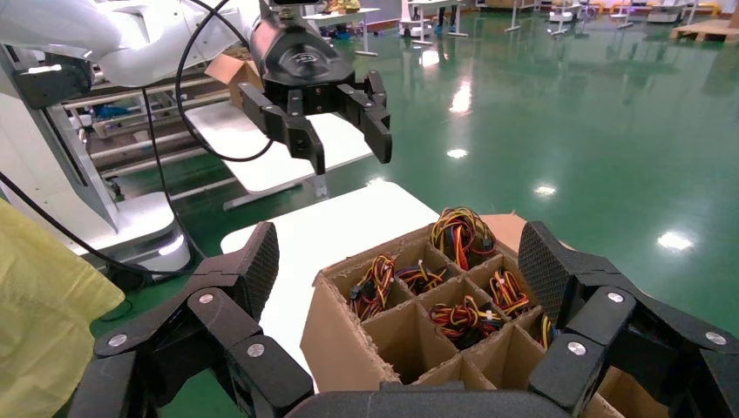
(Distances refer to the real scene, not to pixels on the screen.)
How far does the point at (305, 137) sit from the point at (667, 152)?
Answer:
Around 314.9 cm.
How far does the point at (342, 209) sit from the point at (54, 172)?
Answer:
Around 120.5 cm.
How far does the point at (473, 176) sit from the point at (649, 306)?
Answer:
Around 249.2 cm.
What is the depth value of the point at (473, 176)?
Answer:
Looks like 250.1 cm.
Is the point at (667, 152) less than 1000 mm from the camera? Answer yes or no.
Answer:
No
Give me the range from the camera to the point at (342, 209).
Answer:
It's about 113.3 cm away.
